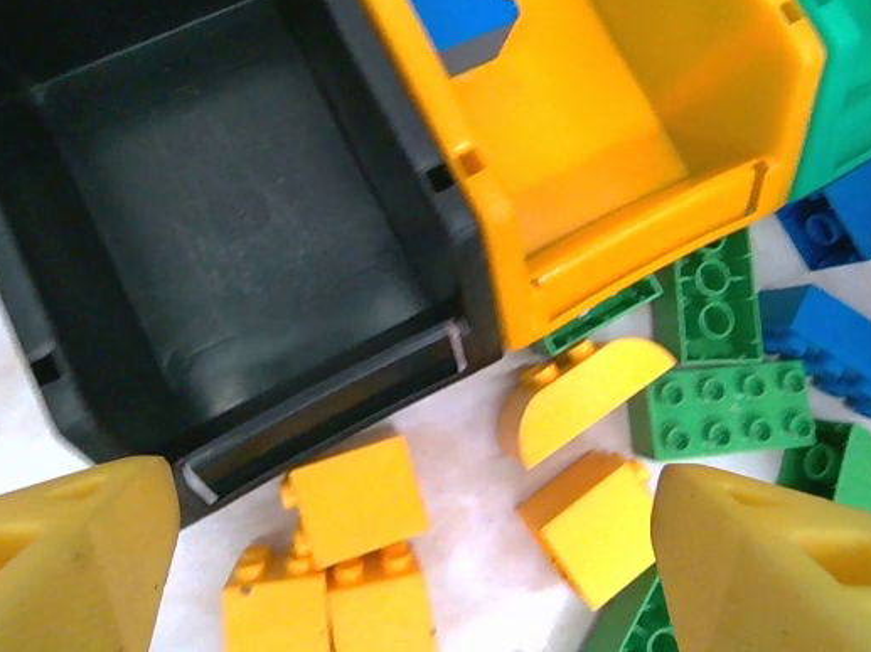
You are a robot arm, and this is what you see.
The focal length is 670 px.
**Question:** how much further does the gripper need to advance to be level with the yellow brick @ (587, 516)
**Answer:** Approximately 9.0 cm.

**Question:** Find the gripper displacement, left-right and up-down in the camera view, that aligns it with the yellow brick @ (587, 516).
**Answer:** The offset is 5.7 cm right and 10.2 cm down.

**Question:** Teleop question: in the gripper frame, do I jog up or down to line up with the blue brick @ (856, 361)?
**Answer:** To aim directly at the blue brick @ (856, 361), the end effector must shift, in its own frame, down.

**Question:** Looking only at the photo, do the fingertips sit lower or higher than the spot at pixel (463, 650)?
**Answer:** In the photo, the fingertips appear higher than the spot at pixel (463, 650).

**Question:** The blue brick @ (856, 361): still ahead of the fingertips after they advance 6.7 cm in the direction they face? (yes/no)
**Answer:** yes

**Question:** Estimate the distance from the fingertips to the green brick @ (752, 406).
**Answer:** The green brick @ (752, 406) is 19.6 cm away.

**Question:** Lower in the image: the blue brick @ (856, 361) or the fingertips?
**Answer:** The fingertips are lower in the image.

